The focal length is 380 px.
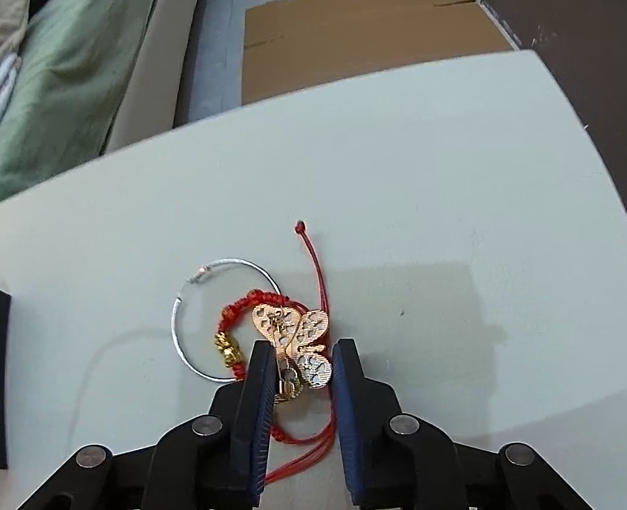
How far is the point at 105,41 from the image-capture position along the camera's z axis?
1.666 feet

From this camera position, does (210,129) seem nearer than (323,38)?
Yes

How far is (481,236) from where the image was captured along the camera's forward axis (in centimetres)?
13.8

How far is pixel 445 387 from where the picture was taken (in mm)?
121

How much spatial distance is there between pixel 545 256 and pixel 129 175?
0.215 m

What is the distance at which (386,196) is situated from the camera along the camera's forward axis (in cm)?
15.5

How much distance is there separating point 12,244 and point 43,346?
9.8 centimetres

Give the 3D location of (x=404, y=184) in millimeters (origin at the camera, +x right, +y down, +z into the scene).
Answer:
(38, -29, 155)

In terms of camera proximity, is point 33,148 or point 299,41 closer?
point 33,148

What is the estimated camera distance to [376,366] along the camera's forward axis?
0.430 ft

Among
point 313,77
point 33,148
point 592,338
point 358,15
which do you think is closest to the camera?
point 592,338

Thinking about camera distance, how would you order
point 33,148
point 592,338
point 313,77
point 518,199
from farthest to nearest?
point 313,77 → point 33,148 → point 518,199 → point 592,338

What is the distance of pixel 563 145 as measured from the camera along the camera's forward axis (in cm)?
14.0

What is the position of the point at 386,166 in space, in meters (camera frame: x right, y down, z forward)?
(0.032, -0.038, 0.160)

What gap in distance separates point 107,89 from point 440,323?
598mm

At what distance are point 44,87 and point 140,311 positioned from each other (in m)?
0.417

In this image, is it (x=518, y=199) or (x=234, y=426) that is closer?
(x=234, y=426)

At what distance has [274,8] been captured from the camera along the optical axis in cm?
101.5

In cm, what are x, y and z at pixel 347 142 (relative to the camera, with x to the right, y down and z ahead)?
(1.6, -5.2, 17.1)

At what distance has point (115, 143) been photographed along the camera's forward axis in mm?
517

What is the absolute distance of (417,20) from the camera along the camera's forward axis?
0.841 meters

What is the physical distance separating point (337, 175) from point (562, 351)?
0.383ft

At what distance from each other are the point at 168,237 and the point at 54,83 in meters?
0.413
